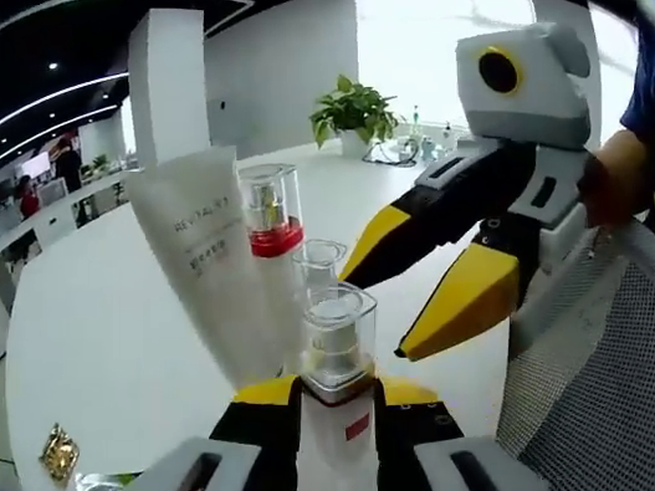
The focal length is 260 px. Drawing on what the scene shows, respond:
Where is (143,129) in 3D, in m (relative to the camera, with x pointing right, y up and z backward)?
(-1.930, 1.239, -2.064)

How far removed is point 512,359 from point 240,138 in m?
3.466

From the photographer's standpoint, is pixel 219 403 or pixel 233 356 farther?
pixel 219 403

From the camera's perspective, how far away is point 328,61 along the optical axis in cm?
217.9

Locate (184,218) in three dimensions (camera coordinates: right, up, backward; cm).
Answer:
(-6.0, 1.2, -9.9)

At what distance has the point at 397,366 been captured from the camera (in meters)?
0.211

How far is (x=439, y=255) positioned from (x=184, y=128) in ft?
9.243

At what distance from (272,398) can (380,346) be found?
172 mm

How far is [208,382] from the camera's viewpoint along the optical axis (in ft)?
0.649

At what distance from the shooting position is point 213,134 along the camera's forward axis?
3191 mm

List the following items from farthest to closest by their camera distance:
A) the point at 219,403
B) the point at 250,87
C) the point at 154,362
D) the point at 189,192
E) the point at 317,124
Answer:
the point at 250,87, the point at 317,124, the point at 154,362, the point at 219,403, the point at 189,192

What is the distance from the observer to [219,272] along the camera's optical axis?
0.385 ft

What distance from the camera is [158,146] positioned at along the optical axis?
2080 mm

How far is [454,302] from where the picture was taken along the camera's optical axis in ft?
0.251

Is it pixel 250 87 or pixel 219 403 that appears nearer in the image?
pixel 219 403

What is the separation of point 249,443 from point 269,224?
122mm

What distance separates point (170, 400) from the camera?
6.87 inches

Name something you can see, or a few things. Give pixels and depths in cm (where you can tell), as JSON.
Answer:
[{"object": "smaller clear-capped pump bottle", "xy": [318, 264]}, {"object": "white squeeze tube", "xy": [216, 264], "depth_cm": 11.6}, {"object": "red band", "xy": [277, 241]}]
